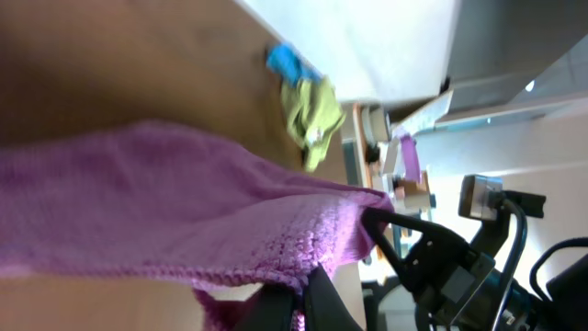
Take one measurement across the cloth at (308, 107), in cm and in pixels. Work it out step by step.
Real size ≈ 15.6 cm
Edges: (298, 82), (327, 150)
Size in the image = √((327 − 298)² + (150 − 82)²) = 74 px
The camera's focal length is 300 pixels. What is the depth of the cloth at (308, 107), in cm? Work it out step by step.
Distance = focal length × real size / size in the image = 300 × 15.6 / 74 = 63.2 cm
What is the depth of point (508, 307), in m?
0.238
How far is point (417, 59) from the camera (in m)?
0.961
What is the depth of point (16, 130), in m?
0.191
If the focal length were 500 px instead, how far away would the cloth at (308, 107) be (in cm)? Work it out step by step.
Distance = focal length × real size / size in the image = 500 × 15.6 / 74 = 105.4 cm
